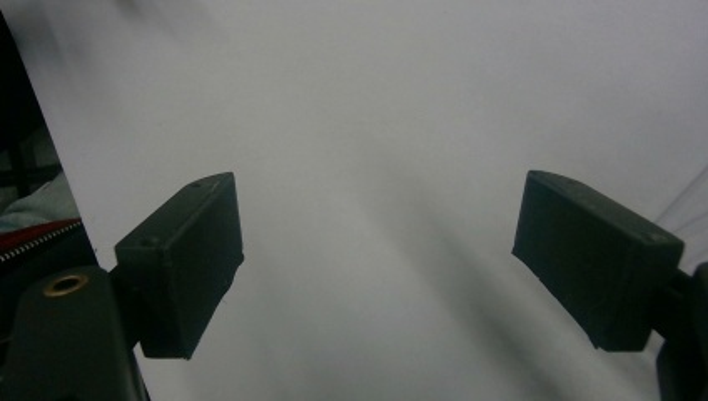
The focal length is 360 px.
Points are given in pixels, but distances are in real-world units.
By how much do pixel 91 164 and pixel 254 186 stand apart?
0.399 ft

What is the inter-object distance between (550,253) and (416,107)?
10.6cm

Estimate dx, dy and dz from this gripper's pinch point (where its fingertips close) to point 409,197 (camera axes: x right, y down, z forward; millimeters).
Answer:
(16, -8, 47)

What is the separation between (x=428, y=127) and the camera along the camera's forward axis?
0.17 metres

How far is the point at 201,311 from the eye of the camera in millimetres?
80

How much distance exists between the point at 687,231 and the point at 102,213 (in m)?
0.27

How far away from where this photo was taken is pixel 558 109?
0.16 metres

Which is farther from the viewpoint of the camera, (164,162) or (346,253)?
(164,162)

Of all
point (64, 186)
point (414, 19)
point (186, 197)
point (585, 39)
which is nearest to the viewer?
point (186, 197)

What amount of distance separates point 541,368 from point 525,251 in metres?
0.05

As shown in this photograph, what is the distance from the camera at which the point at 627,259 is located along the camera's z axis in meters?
0.07

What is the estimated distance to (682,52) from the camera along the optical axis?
0.499 feet

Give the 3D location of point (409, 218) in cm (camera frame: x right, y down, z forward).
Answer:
(2.4, 0.8, 15.6)

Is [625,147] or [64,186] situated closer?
[625,147]

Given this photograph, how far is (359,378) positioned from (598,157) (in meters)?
0.13

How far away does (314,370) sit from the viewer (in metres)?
0.14

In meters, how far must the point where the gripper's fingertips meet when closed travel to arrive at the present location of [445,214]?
0.05

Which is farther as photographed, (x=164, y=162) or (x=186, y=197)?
(x=164, y=162)

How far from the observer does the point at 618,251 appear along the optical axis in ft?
0.23

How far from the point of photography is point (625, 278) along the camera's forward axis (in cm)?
6.8

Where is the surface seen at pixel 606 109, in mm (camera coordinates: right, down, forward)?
(106, -38, 151)

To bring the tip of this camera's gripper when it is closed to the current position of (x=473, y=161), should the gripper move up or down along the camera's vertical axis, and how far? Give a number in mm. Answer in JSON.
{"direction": "up", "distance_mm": 23}

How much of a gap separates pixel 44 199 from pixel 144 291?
30.1 cm

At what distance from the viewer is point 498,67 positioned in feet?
0.57

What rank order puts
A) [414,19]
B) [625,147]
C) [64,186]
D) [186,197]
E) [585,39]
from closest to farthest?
1. [186,197]
2. [625,147]
3. [585,39]
4. [414,19]
5. [64,186]

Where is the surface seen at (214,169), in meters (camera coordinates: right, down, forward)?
(-0.075, -0.016, 0.196)

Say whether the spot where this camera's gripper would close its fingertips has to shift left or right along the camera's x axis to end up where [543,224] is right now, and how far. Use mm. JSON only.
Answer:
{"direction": "right", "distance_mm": 39}
